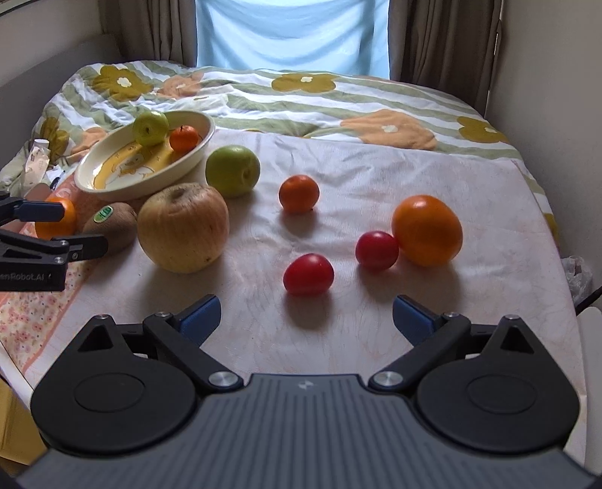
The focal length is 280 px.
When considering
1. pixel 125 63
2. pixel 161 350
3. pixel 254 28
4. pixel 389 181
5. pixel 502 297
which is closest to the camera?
pixel 161 350

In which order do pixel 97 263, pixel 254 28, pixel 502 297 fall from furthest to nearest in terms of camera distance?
pixel 254 28
pixel 97 263
pixel 502 297

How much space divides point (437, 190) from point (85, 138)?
43.86 inches

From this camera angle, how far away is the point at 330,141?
0.353 metres

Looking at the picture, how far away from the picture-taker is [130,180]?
0.293 m

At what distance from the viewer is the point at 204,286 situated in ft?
0.670

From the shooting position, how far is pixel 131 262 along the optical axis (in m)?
0.217

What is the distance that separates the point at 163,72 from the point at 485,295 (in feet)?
5.317

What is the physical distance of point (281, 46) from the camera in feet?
4.364

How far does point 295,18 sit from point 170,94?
0.796 m

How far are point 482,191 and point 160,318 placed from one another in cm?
34.2

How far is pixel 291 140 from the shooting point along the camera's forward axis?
35.1cm

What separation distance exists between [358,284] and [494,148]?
79.1 centimetres

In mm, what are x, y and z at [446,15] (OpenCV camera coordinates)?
(686, -1041, 918)

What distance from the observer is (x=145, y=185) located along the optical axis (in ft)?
0.821

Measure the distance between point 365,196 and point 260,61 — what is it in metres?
1.510

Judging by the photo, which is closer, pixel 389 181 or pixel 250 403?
pixel 250 403

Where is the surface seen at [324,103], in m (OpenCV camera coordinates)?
(0.069, -0.440, 0.894)

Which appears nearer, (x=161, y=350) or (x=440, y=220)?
(x=161, y=350)

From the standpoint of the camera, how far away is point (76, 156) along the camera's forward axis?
0.716 metres

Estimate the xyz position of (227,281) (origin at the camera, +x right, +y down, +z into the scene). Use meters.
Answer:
(-0.059, 0.038, 0.208)

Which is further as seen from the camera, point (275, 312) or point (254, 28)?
point (254, 28)

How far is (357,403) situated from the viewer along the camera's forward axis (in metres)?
0.049
